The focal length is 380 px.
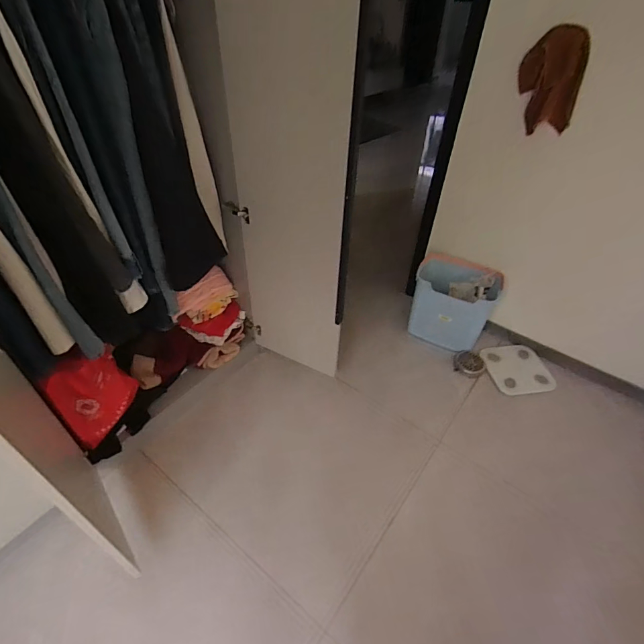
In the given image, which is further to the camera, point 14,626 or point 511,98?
point 511,98

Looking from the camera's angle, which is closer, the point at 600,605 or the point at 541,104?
the point at 600,605

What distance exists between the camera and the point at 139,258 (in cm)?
113.1

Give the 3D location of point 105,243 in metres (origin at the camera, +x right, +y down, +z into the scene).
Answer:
(-0.578, -0.209, 1.027)

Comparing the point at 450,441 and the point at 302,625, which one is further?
the point at 450,441

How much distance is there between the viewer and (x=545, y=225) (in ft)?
5.230

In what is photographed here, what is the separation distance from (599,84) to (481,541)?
61.94 inches

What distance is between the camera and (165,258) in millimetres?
1225

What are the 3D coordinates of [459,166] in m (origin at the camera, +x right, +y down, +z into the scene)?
(0.633, -0.716, 1.774)

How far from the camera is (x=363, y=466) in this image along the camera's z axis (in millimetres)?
1435

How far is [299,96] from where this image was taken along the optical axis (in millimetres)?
1005

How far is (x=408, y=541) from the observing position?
126.5 centimetres

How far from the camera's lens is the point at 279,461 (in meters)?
1.481

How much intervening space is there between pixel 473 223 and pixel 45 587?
2.138 m

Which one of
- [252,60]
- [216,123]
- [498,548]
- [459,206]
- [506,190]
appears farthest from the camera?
[459,206]

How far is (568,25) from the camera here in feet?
3.928

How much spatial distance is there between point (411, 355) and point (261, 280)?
0.816 m

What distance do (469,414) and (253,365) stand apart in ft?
3.240

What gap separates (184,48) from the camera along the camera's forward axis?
3.463 ft

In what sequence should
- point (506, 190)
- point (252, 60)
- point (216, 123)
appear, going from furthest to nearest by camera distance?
point (506, 190), point (216, 123), point (252, 60)

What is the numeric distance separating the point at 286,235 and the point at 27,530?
129.6 cm

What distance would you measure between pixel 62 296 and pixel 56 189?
0.269m

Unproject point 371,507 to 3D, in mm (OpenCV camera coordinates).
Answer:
(173, 643, 1334)
